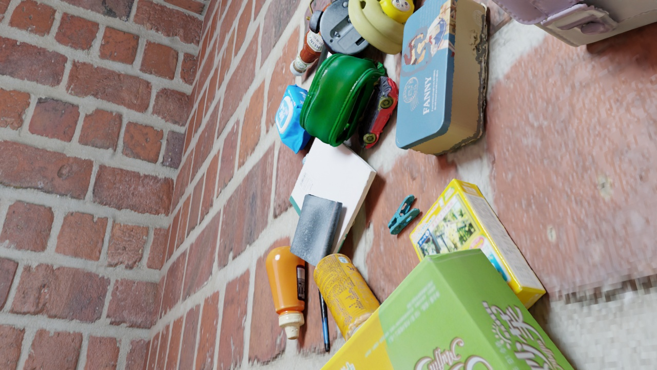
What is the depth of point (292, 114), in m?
0.917
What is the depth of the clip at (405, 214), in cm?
56.8
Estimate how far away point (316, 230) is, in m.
0.694
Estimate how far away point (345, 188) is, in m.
0.725
